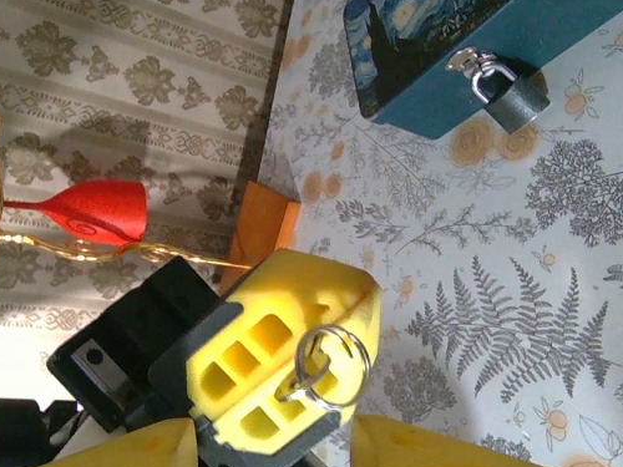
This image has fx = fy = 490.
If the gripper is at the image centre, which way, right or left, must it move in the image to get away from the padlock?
left
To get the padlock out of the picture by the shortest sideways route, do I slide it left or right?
right
